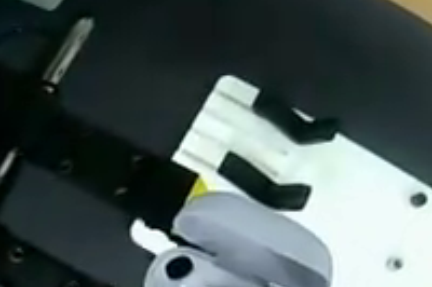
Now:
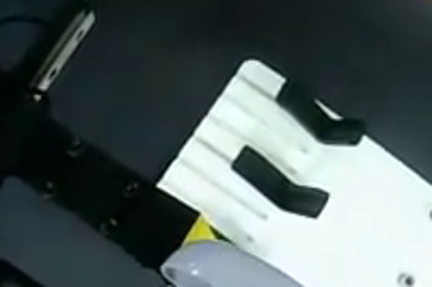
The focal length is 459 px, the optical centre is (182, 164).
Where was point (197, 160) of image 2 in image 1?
hidden
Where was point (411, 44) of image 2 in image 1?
[374, 47]
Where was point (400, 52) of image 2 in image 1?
[365, 56]
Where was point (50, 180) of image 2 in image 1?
[68, 156]
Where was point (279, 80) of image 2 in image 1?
[254, 91]
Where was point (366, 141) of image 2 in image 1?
[340, 138]
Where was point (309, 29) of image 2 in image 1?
[278, 43]
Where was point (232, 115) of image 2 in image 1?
[212, 127]
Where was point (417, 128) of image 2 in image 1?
[388, 123]
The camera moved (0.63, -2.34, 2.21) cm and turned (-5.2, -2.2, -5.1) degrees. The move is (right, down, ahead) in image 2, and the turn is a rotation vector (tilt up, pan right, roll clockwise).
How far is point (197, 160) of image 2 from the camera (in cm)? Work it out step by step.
In image 1: hidden, so can't triangulate
Estimated depth ≈ 33.1 cm
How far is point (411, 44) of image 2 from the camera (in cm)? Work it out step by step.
In image 1: (374, 47)
Lens distortion: too large to triangulate
Estimated depth ≈ 36.7 cm
